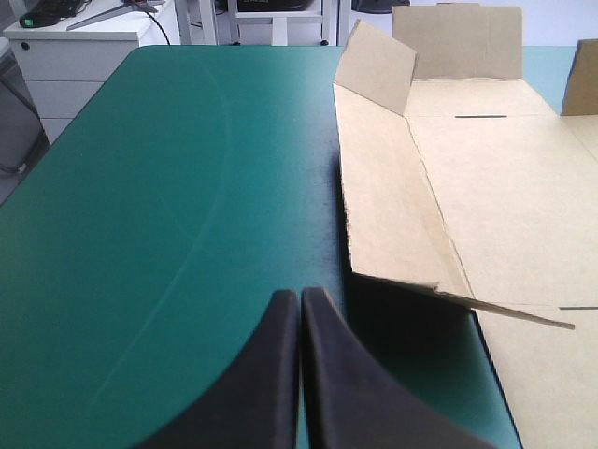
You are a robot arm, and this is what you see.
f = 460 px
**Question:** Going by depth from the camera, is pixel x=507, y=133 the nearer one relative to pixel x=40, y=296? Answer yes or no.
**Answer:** no

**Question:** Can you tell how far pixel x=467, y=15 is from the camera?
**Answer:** about 0.627 m

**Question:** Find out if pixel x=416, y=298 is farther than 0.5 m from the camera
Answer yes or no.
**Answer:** no

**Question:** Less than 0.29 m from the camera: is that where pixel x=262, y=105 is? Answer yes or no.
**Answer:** no

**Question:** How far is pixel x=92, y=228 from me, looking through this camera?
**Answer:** about 0.400 m

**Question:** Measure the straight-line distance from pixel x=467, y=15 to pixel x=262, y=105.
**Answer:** about 0.306 m

